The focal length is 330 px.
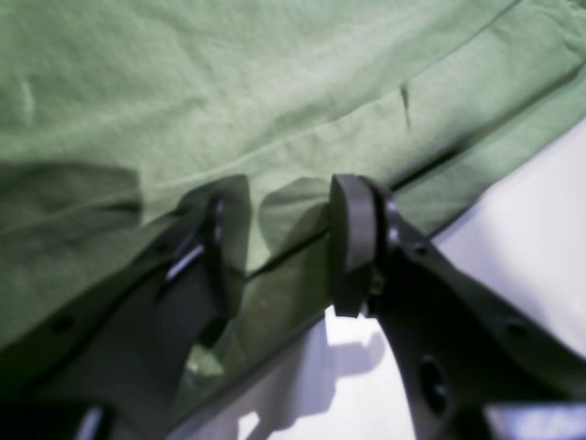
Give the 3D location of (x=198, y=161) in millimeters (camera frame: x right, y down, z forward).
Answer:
(-36, -22, 127)

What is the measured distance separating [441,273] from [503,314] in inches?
0.54

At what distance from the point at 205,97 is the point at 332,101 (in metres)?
0.055

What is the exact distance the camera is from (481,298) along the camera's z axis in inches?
2.50

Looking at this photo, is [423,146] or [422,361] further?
[423,146]

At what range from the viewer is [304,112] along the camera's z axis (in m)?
0.142

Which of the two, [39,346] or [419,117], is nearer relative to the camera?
[39,346]

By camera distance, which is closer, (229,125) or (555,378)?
(555,378)

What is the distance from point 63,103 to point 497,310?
137mm

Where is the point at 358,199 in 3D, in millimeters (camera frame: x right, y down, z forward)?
(18, -6, 93)

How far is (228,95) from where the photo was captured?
13.3 centimetres

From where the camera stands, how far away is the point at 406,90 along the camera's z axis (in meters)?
0.162

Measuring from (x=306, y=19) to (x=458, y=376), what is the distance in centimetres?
14.4

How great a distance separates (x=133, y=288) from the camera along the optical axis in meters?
0.070

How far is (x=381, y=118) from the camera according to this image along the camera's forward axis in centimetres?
15.6

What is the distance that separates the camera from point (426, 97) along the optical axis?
0.161m

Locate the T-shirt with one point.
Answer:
(146, 80)

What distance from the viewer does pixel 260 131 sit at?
0.136 metres
